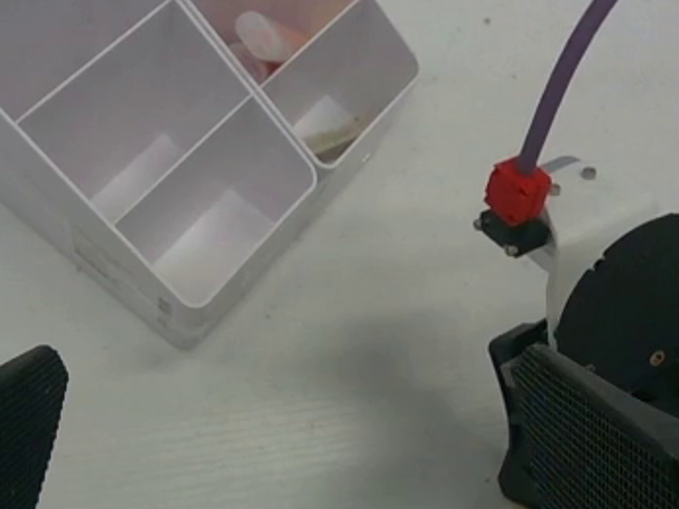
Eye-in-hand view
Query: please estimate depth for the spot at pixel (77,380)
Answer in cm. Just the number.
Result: 37.3
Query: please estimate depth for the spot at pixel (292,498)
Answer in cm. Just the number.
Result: 37.6
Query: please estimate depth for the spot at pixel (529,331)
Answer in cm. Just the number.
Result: 30.5
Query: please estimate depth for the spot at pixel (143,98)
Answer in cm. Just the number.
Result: 37.6
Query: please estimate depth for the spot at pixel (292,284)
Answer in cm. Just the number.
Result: 42.1
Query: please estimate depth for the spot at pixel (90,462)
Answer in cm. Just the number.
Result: 36.0
